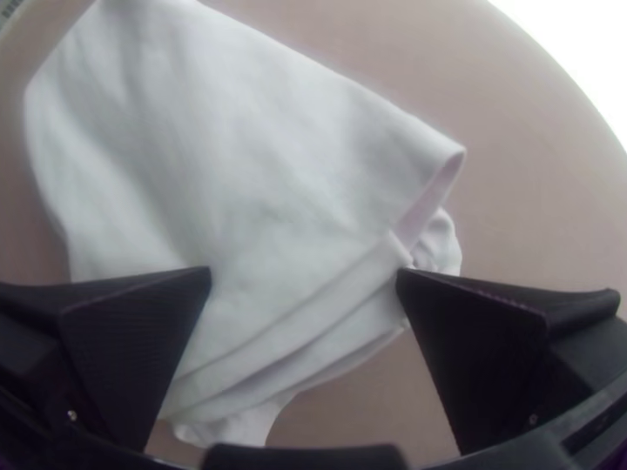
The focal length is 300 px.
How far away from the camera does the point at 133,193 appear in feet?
0.355

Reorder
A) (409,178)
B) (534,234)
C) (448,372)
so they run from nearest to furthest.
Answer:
1. (448,372)
2. (409,178)
3. (534,234)

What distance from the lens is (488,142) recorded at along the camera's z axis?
16.4cm

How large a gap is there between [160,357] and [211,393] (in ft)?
0.149

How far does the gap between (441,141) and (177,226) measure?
10.3cm

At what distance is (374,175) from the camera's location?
0.334 ft

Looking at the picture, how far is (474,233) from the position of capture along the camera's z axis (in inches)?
6.42

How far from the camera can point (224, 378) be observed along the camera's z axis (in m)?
0.104

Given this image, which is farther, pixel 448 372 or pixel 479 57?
pixel 479 57

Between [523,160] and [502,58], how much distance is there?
0.082 metres

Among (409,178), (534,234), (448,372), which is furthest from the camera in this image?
(534,234)

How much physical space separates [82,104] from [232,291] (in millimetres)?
128

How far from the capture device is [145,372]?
6.4 centimetres

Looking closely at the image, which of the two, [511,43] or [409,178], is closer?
[409,178]

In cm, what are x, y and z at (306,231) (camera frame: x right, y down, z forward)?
(-0.3, -0.1, 10.3)

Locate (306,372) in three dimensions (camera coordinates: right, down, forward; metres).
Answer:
(-0.002, 0.054, 0.108)

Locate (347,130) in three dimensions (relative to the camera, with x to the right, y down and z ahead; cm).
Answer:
(1.2, -3.8, 10.4)

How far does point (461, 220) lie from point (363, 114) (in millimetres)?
100

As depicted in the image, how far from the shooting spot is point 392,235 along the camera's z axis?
10.2 centimetres

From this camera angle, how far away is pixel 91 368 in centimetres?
4.3

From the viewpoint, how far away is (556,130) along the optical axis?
16.0 cm

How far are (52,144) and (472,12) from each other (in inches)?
12.17

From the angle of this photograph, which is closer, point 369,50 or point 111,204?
point 111,204
